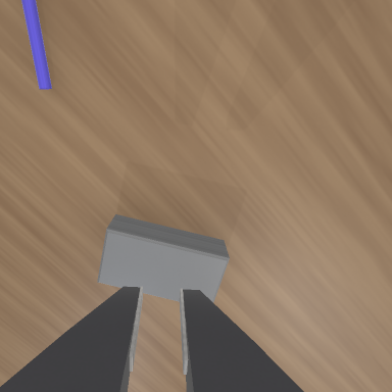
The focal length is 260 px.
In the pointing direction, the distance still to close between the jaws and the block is 0.021 m.
